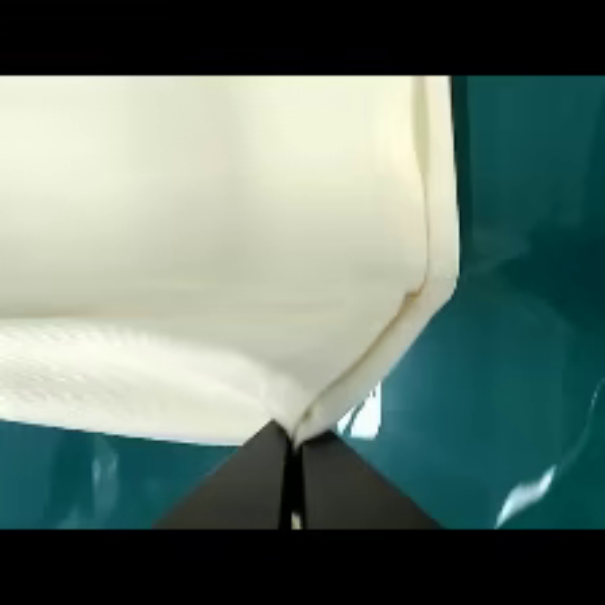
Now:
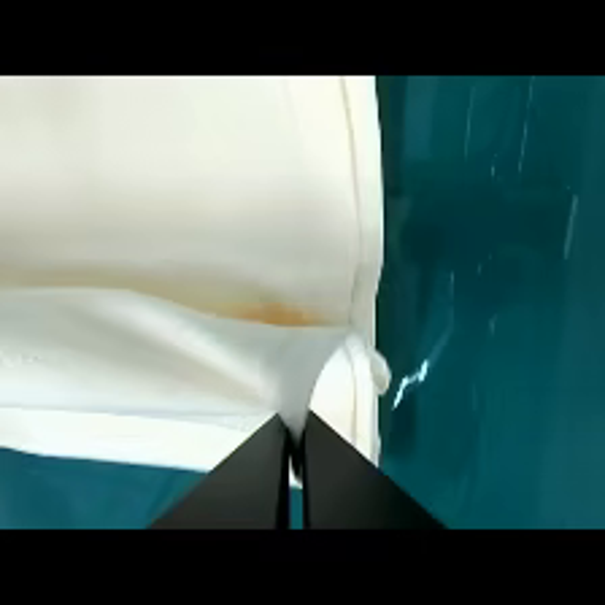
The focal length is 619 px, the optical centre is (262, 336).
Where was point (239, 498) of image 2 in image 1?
on the gripper
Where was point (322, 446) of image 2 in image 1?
on the gripper
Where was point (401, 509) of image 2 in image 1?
on the gripper
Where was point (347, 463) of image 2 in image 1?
on the gripper
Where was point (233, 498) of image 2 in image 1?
on the gripper
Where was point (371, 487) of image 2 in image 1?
on the gripper
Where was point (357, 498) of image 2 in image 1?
on the gripper
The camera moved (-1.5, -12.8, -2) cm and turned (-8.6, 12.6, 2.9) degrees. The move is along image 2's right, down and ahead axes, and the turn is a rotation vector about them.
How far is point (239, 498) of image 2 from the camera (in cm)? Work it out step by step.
Match in image 1: it moves with the camera, so can't triangulate
Depth ≈ 11.3 cm
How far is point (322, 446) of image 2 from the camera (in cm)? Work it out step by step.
Match in image 1: it moves with the camera, so can't triangulate
Depth ≈ 14.1 cm
